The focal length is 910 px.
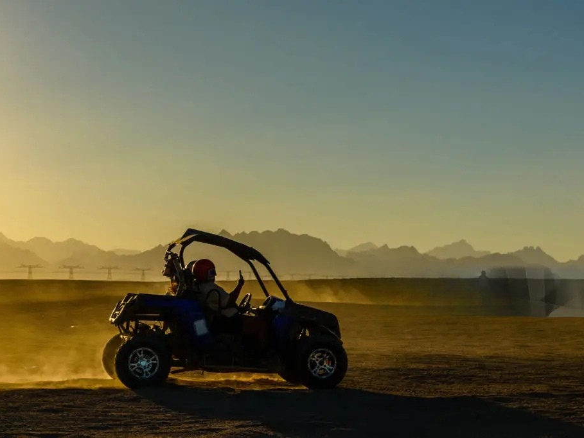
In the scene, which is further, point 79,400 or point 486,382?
point 486,382

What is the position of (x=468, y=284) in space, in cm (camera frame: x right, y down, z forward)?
(1443, 533, 7415)

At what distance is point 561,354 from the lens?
2372cm

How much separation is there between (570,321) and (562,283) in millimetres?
35465

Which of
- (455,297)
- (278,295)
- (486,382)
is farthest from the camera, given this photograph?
(455,297)

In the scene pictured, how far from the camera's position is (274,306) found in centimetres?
1578

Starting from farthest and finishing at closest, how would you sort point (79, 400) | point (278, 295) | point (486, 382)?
point (278, 295) > point (486, 382) > point (79, 400)

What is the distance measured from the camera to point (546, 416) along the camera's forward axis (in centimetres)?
1278

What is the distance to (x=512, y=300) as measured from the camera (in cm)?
6420

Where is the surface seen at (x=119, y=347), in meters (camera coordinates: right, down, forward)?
(-2.98, 2.21, 15.74)

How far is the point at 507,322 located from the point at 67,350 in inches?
797

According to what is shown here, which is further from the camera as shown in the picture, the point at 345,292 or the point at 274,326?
the point at 345,292

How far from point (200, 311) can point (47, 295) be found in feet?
122

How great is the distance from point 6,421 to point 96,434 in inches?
60.9

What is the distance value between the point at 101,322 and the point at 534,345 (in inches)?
690

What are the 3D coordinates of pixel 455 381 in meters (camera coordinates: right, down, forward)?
(3.05, 3.05, 16.98)

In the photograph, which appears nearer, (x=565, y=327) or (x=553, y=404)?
(x=553, y=404)

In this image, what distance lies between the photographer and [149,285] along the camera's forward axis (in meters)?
66.4

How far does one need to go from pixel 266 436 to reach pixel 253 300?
36.8m

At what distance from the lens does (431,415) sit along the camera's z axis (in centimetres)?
1275

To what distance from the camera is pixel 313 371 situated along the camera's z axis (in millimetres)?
15410

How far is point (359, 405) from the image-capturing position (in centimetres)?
1360

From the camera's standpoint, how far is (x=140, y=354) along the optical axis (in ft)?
48.5
